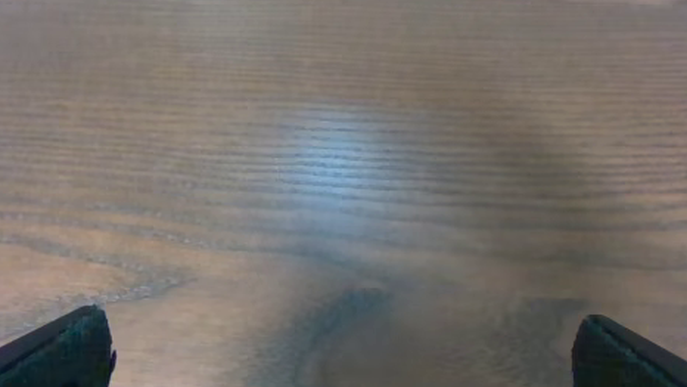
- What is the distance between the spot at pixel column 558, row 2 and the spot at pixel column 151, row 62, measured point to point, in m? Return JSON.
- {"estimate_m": 0.234}
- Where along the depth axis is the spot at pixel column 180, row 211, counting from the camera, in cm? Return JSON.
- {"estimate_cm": 20.7}
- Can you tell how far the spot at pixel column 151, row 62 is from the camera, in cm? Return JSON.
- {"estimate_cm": 24.6}
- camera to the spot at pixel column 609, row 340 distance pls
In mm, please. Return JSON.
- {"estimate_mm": 82}
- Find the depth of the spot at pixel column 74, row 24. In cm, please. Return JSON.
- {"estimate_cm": 25.7}
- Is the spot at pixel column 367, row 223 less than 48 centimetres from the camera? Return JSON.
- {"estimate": true}
